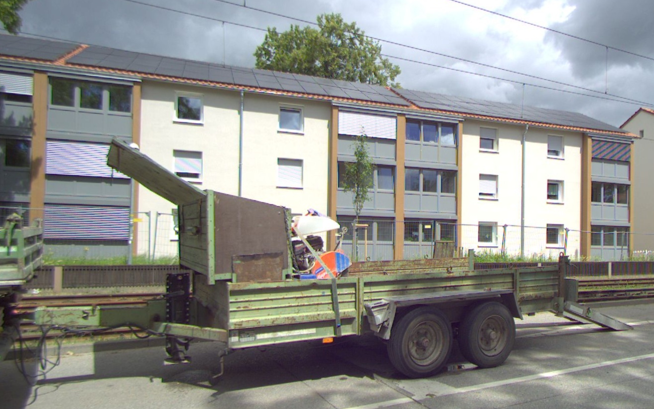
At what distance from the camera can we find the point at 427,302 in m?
5.48

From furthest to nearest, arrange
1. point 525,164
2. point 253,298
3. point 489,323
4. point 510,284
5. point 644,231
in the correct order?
1. point 644,231
2. point 525,164
3. point 510,284
4. point 489,323
5. point 253,298

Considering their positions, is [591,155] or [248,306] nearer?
[248,306]

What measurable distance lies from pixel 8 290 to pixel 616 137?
3297 centimetres

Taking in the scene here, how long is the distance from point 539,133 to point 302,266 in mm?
26230

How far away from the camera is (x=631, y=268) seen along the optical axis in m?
20.4

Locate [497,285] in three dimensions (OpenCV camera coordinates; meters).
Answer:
(2.15, 0.97, 5.94)

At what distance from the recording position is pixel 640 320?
8.02 meters

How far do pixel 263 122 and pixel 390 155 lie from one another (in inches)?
259

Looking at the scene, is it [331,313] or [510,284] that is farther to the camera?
[510,284]

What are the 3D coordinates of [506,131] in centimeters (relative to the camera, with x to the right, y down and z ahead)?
(1052, -410, 2793)

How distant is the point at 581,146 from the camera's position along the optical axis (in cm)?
2892

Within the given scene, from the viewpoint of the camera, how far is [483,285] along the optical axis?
5.82 meters

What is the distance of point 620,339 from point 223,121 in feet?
66.9

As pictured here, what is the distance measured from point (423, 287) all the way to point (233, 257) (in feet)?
7.06

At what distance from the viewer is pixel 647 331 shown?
7.27 meters

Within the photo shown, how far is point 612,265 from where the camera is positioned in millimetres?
19909

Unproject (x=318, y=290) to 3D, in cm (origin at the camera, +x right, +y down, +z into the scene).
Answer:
(-8, 84, 497)

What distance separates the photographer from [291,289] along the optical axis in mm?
4835

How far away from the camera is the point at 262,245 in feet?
15.8

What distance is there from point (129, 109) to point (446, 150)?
610 inches

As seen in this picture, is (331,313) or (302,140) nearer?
(331,313)

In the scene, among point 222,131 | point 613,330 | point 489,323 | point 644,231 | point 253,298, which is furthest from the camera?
point 644,231
